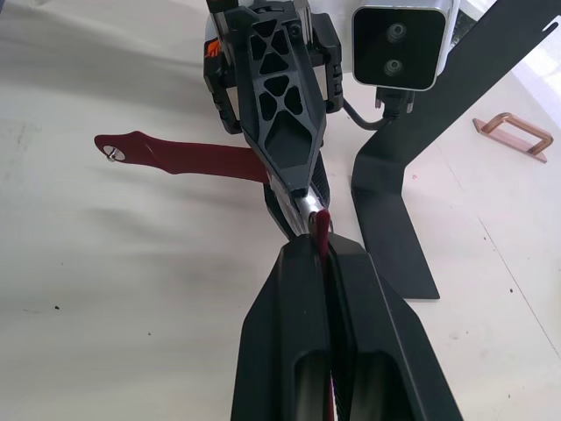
is the camera less than 90 millimeters away from pixel <381, 88> -> nope
I'd like the distance from the camera to pixel <139, 249>. [millimetres] -> 188 millimeters
Quick one: pixel <495, 303> nearer the lens than pixel <273, 82>? -> nope
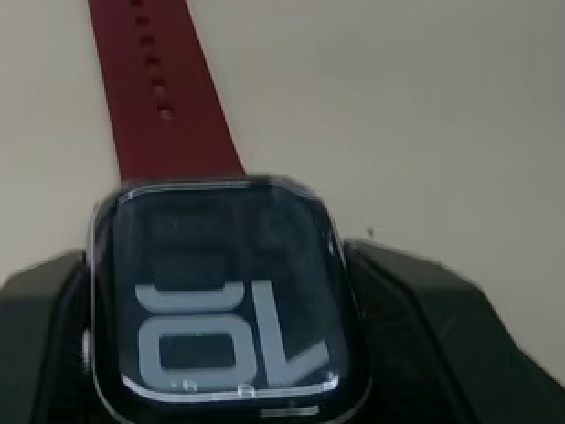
is the camera less than 66 millimeters away from pixel <183, 190> -> nope
I'd like the distance from the camera to pixel <366, 390>. [millimetres] -> 85 millimeters
Quick one: pixel <478, 381> nearer the lens than pixel <253, 300>? -> yep
